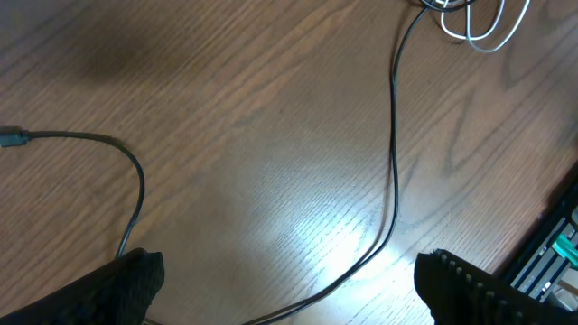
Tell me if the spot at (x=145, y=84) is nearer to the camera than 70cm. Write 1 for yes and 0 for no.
1
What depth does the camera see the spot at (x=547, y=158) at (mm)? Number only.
401
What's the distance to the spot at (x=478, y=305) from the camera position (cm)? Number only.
7.4
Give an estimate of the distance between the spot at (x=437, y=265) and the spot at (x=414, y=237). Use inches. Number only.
12.1
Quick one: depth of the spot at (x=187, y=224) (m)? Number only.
0.321
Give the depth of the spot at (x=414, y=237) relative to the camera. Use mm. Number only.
372
